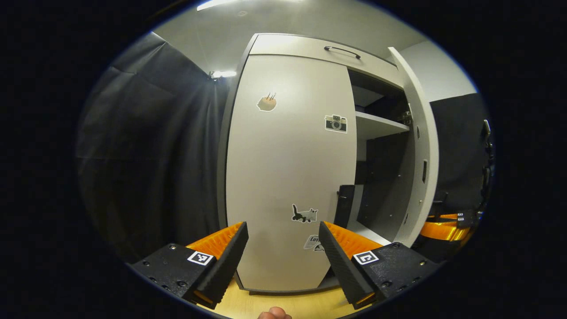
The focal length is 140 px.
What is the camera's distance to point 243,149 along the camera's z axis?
0.787 ft

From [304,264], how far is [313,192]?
0.210m

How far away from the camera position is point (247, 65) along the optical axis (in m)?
0.243

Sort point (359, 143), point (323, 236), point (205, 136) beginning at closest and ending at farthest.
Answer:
point (323, 236)
point (359, 143)
point (205, 136)

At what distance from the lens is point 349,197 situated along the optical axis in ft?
0.706

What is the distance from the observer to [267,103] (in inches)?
9.58

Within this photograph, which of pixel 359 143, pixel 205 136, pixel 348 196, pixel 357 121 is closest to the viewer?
pixel 348 196

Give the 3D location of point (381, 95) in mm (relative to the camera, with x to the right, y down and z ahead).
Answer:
(344, -262, 358)

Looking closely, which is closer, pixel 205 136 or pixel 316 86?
pixel 316 86

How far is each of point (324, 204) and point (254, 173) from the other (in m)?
0.143

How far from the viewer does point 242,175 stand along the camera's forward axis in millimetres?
240

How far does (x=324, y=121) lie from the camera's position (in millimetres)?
247

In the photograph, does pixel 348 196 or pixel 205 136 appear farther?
pixel 205 136

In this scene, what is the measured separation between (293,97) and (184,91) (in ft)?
2.062

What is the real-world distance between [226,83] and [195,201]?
2.751 ft

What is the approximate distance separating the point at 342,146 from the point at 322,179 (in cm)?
8.0

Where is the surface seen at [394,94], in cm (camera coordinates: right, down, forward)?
(36.9, -25.4, 31.0)

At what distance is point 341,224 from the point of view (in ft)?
0.706

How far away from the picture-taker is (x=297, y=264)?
9.69 inches

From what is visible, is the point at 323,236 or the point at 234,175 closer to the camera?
the point at 323,236

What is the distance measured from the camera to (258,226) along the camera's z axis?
9.54 inches

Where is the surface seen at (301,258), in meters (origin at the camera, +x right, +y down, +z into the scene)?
(0.041, 0.248, 0.246)

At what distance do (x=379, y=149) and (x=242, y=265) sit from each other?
2.019 feet
